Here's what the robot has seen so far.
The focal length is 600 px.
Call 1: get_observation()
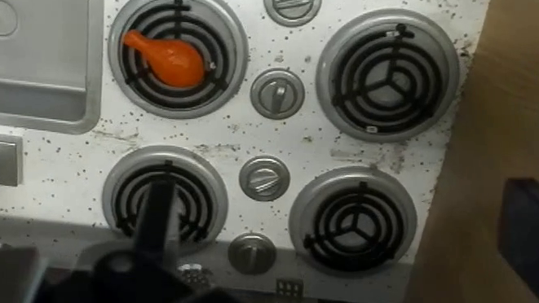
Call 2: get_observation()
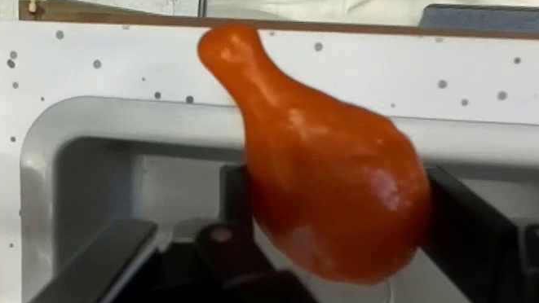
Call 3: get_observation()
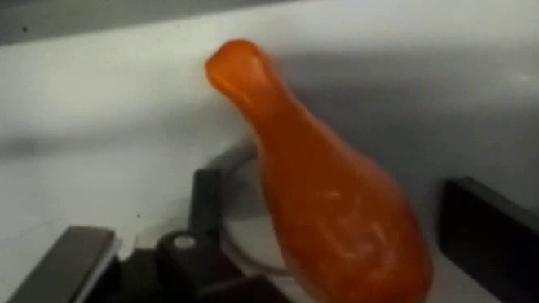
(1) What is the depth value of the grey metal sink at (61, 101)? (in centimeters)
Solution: 16.3
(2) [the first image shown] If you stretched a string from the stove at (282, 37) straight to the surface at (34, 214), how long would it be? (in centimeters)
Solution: 33.1
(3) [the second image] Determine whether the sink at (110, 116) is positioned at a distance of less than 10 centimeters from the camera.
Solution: no
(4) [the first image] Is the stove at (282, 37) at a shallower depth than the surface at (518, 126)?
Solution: no
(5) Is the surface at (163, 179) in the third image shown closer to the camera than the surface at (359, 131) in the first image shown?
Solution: yes
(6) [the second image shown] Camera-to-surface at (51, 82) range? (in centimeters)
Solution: 21.6
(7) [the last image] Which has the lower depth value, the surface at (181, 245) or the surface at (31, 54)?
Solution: surface at (181, 245)
